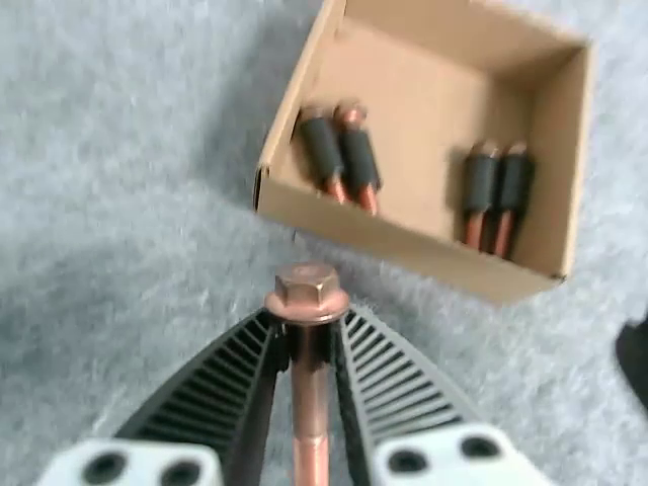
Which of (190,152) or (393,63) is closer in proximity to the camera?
(190,152)

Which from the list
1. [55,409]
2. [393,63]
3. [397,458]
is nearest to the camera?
[397,458]

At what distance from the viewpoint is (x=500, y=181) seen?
27.3cm

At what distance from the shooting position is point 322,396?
12.4 cm

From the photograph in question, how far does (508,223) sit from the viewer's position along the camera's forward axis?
267mm

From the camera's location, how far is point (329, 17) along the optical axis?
0.839ft

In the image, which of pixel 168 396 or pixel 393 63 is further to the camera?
pixel 393 63

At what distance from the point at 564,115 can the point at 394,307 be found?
6.10 inches

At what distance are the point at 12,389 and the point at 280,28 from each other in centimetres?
25.2

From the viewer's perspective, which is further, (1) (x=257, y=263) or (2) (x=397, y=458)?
(1) (x=257, y=263)

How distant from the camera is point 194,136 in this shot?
262mm

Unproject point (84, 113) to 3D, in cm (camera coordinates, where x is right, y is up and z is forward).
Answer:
(-13.3, 7.1, 25.5)

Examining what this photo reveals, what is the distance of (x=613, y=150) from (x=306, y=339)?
0.294m

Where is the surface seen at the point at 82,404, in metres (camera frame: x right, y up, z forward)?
(-0.107, -0.072, 0.203)

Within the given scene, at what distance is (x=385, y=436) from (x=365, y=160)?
0.635 feet

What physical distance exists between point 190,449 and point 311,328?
4.6 cm

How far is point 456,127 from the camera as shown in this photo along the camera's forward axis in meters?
0.293

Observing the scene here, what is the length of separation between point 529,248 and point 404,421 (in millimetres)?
201

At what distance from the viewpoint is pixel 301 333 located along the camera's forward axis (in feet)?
0.381

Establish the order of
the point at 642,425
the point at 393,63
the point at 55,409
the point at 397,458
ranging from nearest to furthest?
1. the point at 397,458
2. the point at 55,409
3. the point at 642,425
4. the point at 393,63

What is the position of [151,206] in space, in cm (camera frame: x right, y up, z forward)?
(-9.1, 1.9, 24.2)

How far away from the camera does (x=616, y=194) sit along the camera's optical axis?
0.299 meters

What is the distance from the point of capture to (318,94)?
0.918 feet
